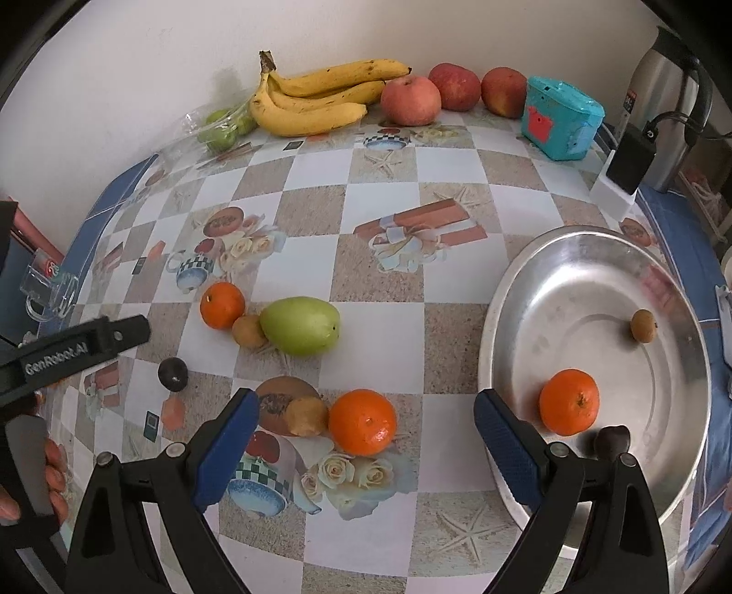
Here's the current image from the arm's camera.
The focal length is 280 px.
The range from the camera to the spot at (x=287, y=88) is 0.284 m.
The camera is separated from the spot at (x=375, y=350) by 0.180 m.
The spot at (x=420, y=545) lies at roughly 0.123 m from the camera.
Comparing the spot at (x=491, y=184) and the spot at (x=492, y=386), the more distant object is the spot at (x=491, y=184).
Looking through the camera, the spot at (x=432, y=108) is about 0.250 m away.
